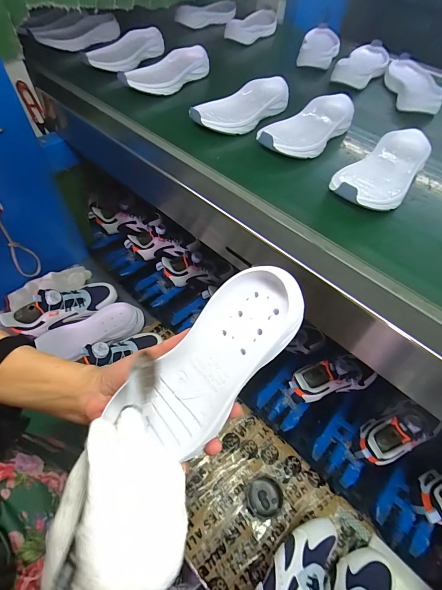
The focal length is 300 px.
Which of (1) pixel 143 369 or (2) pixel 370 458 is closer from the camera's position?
(1) pixel 143 369

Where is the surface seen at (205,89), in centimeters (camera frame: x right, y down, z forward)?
(-3.1, -40.7, 60.1)

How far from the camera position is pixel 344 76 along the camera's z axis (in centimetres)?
58.1

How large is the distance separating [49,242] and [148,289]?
263 millimetres

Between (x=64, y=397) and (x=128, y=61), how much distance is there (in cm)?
62.1

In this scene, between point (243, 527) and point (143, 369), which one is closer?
point (143, 369)

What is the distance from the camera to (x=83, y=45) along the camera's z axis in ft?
2.090

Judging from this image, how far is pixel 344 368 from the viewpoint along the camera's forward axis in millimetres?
597

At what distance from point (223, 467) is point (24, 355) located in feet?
1.293

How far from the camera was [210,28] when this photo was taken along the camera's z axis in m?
0.779

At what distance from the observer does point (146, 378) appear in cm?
27.6

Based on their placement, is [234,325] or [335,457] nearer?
[234,325]

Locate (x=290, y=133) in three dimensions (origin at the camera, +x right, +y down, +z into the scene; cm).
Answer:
(10.6, -24.7, 46.3)

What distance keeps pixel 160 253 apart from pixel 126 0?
51.0cm

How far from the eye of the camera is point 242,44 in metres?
0.709

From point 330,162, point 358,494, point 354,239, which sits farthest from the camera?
point 358,494

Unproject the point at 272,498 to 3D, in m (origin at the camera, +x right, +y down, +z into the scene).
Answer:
(0.087, 0.347, 0.516)

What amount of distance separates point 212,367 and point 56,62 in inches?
29.16

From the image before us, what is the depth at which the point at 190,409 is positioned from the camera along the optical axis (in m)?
0.274

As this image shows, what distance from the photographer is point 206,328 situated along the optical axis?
27.9 centimetres

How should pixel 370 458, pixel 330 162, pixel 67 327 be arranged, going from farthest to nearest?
pixel 67 327 > pixel 370 458 > pixel 330 162

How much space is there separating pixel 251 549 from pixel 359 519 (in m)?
0.189

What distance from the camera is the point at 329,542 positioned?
44.5 centimetres
